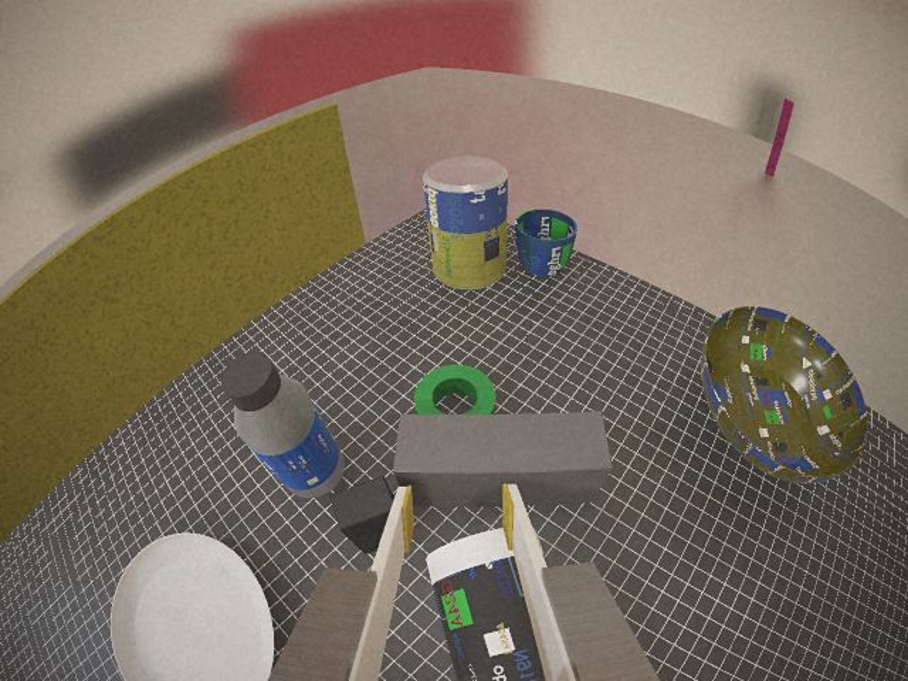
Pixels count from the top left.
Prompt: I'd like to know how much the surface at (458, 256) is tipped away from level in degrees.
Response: roughly 90 degrees

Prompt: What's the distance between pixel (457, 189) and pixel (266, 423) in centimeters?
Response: roughly 22.4 centimeters

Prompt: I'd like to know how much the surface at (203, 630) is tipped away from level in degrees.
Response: roughly 0 degrees

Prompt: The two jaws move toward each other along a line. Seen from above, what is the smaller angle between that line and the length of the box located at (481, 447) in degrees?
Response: roughly 3 degrees

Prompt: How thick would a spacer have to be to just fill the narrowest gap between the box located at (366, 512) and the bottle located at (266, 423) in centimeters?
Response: roughly 3.2 centimeters

